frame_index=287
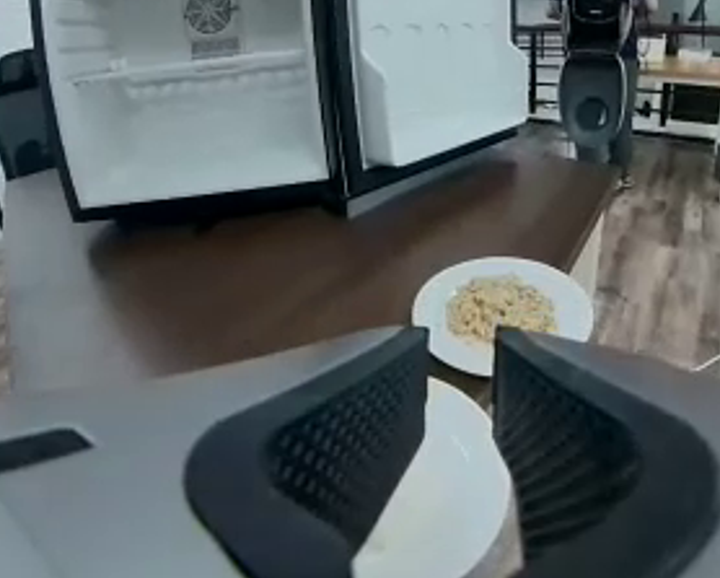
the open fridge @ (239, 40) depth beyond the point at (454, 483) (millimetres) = 367
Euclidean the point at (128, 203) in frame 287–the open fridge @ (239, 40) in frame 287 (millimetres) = 332
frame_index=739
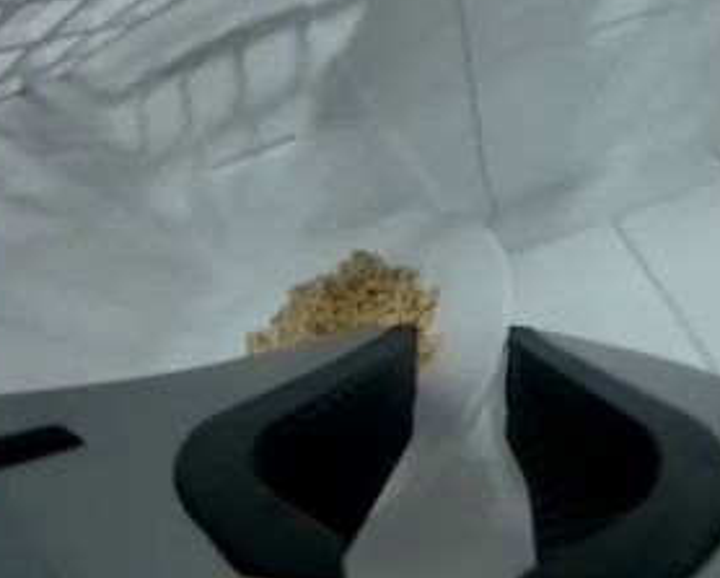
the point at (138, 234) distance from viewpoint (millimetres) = 225
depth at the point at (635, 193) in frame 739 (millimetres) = 158
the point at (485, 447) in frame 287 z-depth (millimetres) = 240
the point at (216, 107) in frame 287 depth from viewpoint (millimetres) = 665
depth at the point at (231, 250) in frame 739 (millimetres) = 245
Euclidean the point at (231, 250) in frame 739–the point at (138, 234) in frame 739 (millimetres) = 54
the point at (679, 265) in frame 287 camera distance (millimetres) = 1325
